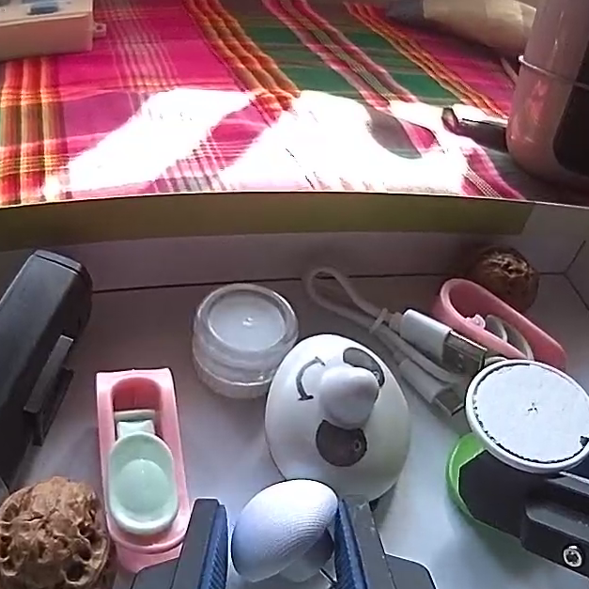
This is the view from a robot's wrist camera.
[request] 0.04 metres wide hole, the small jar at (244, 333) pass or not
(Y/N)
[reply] Y
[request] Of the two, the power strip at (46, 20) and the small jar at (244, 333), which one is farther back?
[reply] Farther: the power strip
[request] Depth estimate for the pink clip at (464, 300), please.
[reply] It's about 174 millimetres away.
